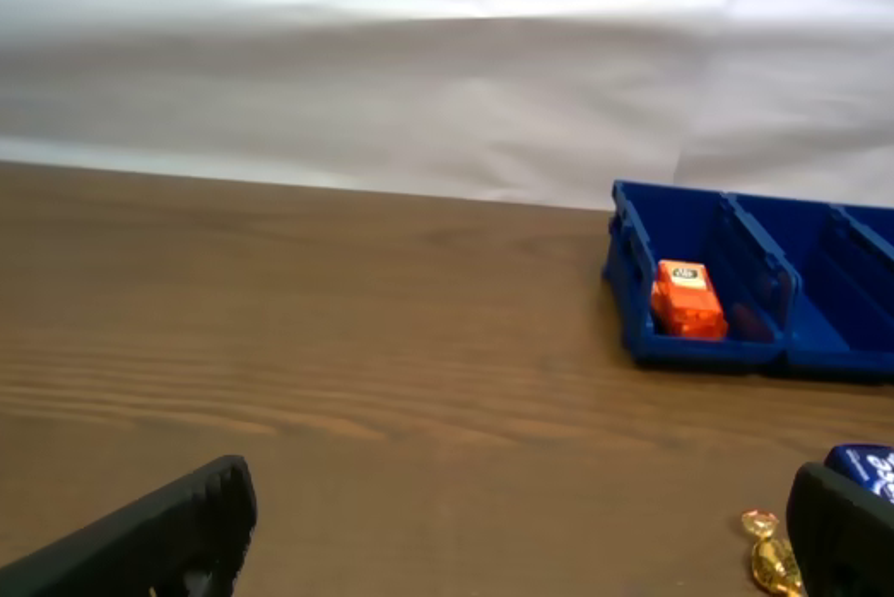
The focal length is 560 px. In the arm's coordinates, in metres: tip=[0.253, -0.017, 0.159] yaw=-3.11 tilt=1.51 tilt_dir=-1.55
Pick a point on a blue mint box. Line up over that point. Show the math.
Blue mint box: pixel (872, 466)
Going straight down, the gripper lands: below the picture
Offset right in the picture ≈ 0.206 m
Offset up in the picture ≈ 0.157 m
Picture right, in the arm's axes = (cos(yaw), sin(yaw)) = (cos(-3.11), sin(-3.11)) = (-1.000, -0.032)
Picture up, in the arm's axes = (-sin(yaw), cos(yaw)) = (0.032, -1.000)
Move = offset right · picture right + offset up · picture up = 0.206 · (-1.000, -0.032) + 0.157 · (0.032, -1.000) = (-0.201, -0.164) m
Goal = tip + move = (0.253, -0.017) + (-0.201, -0.164) = (0.052, -0.181) m
Length of the move = √((-0.201)² + (-0.164)²) = 0.259 m
Already lined up (within 0.02 m)? 0.259 ≥ 0.02, so no
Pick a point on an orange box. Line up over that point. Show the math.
Orange box: pixel (686, 307)
Going straight down, the gripper lands: below the picture
Offset right in the picture ≈ 0.121 m
Offset up in the picture ≈ 0.269 m
Picture right, in the arm's axes = (cos(yaw), sin(yaw)) = (cos(-3.11), sin(-3.11)) = (-1.000, -0.032)
Picture up, in the arm's axes = (-sin(yaw), cos(yaw)) = (0.032, -1.000)
Move = offset right · picture right + offset up · picture up = 0.121 · (-1.000, -0.032) + 0.269 · (0.032, -1.000) = (-0.112, -0.273) m
Goal = tip + move = (0.253, -0.017) + (-0.112, -0.273) = (0.141, -0.290) m
Length of the move = √((-0.112)² + (-0.273)²) = 0.295 m
Already lined up (within 0.02 m)? 0.295 ≥ 0.02, so no
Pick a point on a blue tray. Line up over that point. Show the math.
Blue tray: pixel (865, 291)
Going straight down, the gripper lands: below the picture
Offset right in the picture ≈ 0.272 m
Offset up in the picture ≈ 0.320 m
Picture right, in the arm's axes = (cos(yaw), sin(yaw)) = (cos(-3.11), sin(-3.11)) = (-1.000, -0.032)
Picture up, in the arm's axes = (-sin(yaw), cos(yaw)) = (0.032, -1.000)
Move = offset right · picture right + offset up · picture up = 0.272 · (-1.000, -0.032) + 0.320 · (0.032, -1.000) = (-0.262, -0.329) m
Goal = tip + move = (0.253, -0.017) + (-0.262, -0.329) = (-0.009, -0.346) m
Length of the move = √((-0.262)² + (-0.329)²) = 0.421 m
Already lined up (within 0.02 m)? 0.421 ≥ 0.02, so no
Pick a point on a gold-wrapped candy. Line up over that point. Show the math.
Gold-wrapped candy: pixel (773, 565)
Going straight down, the gripper lands: below the picture
Offset right in the picture ≈ 0.138 m
Offset up in the picture ≈ 0.103 m
Picture right, in the arm's axes = (cos(yaw), sin(yaw)) = (cos(-3.11), sin(-3.11)) = (-1.000, -0.032)
Picture up, in the arm's axes = (-sin(yaw), cos(yaw)) = (0.032, -1.000)
Move = offset right · picture right + offset up · picture up = 0.138 · (-1.000, -0.032) + 0.103 · (0.032, -1.000) = (-0.135, -0.107) m
Goal = tip + move = (0.253, -0.017) + (-0.135, -0.107) = (0.118, -0.124) m
Length of the move = √((-0.135)² + (-0.107)²) = 0.172 m
Already lined up (within 0.02 m)? 0.172 ≥ 0.02, so no
